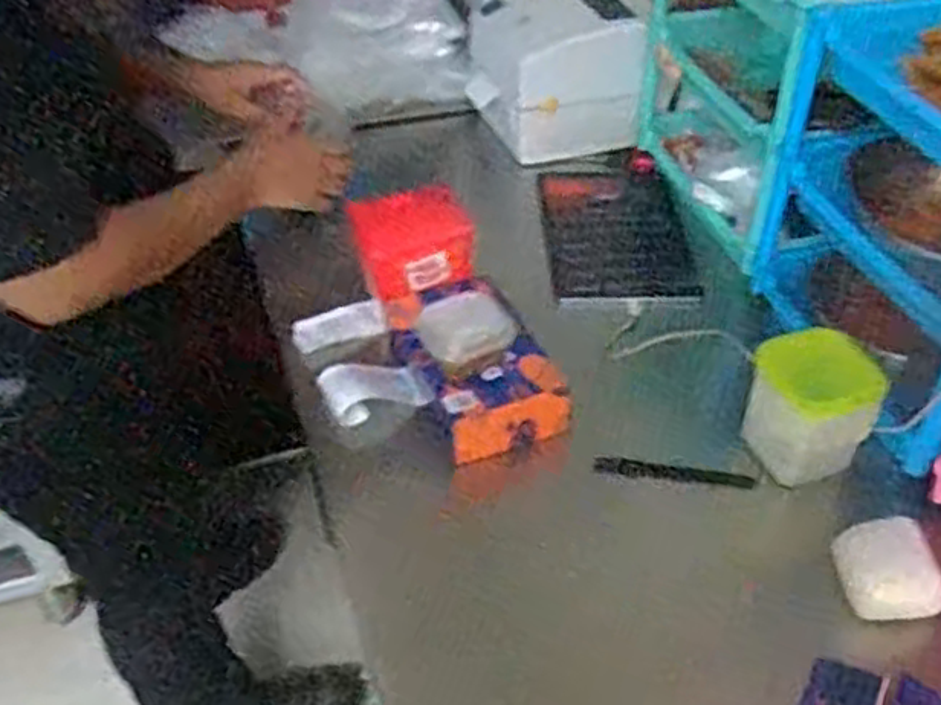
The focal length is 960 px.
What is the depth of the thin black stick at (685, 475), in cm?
85.6
